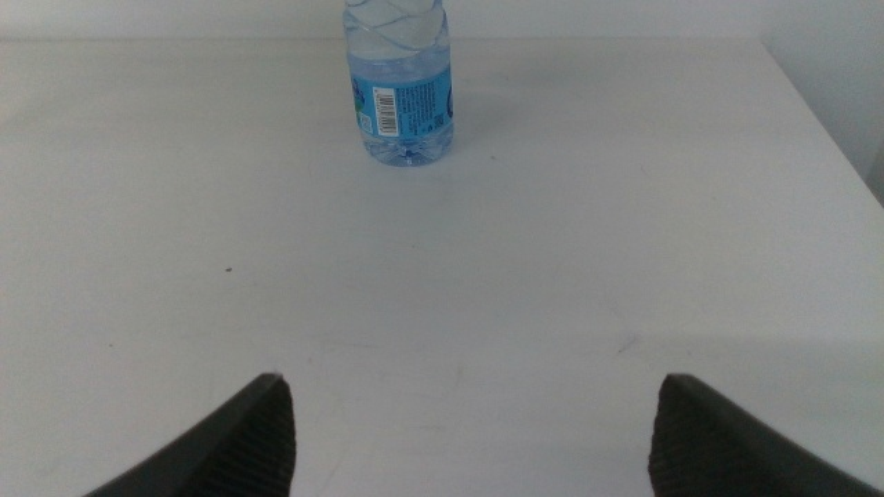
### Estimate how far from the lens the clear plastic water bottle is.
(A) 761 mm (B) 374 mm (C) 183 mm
(B)

